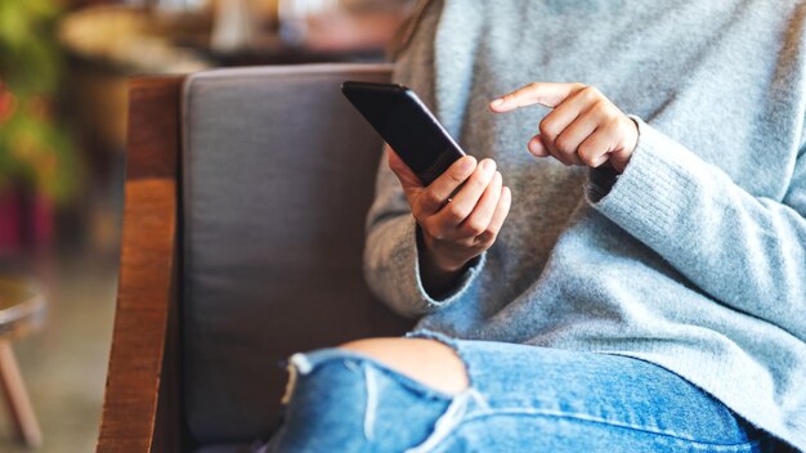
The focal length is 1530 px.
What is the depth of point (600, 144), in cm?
146.5
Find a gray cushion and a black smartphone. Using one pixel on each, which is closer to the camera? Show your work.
Gray cushion: at (272, 234), depth ≈ 179.6 cm
Black smartphone: at (406, 126), depth ≈ 143.6 cm
Comparison: 143.6 < 179.6
Closer to the camera: black smartphone
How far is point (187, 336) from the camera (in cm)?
180.5
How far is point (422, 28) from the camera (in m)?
1.762
